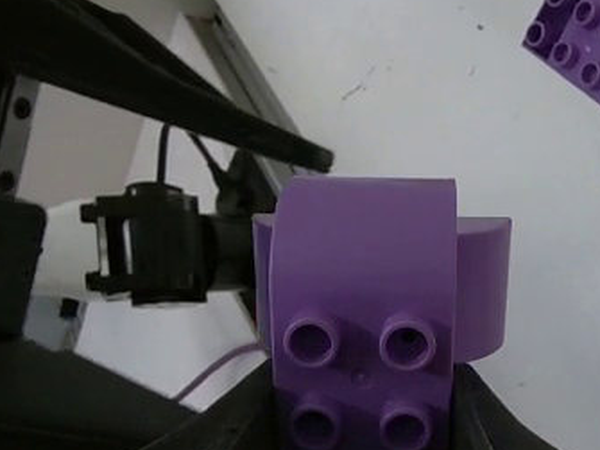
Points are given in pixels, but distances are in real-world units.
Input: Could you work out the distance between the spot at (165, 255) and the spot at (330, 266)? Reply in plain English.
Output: 39.2 centimeters or so.
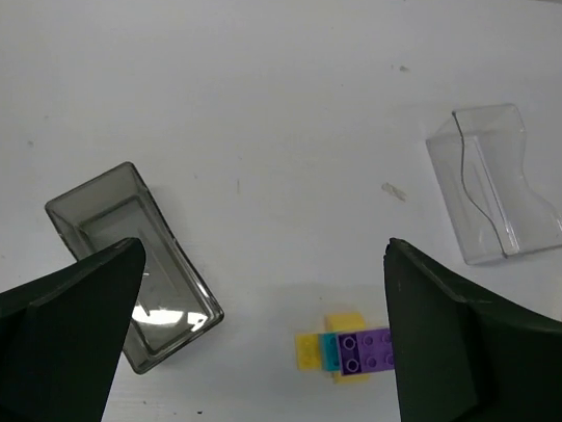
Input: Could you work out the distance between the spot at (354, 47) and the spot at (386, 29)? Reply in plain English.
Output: 5.7 centimeters or so.
